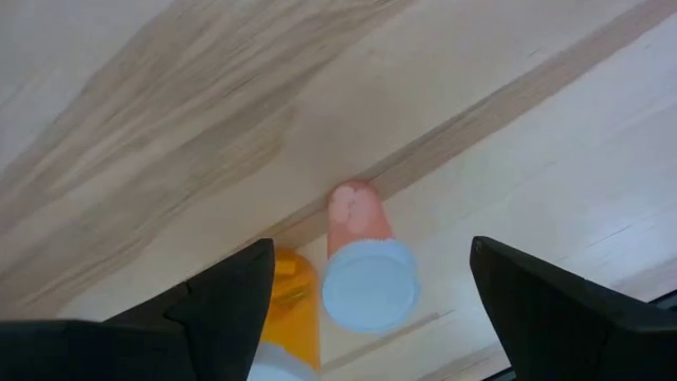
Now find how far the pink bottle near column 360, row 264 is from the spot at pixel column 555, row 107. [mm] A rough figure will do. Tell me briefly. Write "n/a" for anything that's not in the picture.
106 mm or so.
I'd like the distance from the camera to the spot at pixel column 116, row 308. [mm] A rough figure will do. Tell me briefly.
163 mm or so.
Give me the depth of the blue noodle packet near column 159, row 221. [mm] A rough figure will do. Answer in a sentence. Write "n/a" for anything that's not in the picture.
n/a
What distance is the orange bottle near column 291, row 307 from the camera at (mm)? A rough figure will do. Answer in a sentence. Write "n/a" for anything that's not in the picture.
I'd estimate 133 mm.
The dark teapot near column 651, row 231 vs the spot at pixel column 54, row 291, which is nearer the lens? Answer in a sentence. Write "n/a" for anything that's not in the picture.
n/a
